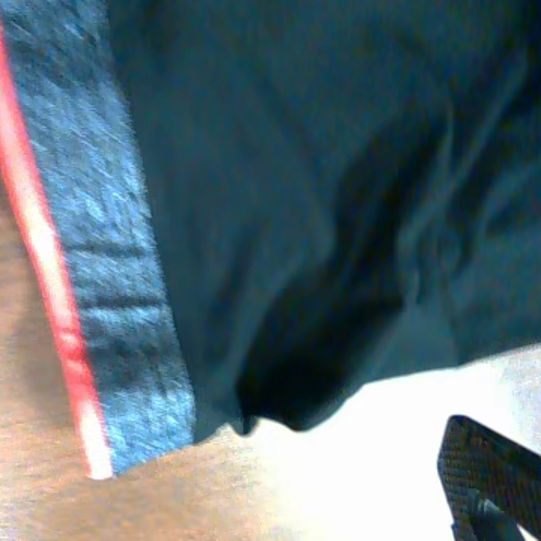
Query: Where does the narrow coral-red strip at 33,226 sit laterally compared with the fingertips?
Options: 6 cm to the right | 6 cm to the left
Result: 6 cm to the left
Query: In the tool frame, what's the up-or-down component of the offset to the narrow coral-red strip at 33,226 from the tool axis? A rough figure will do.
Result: 1 cm up
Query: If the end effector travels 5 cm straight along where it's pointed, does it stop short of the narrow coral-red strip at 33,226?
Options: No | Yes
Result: Yes
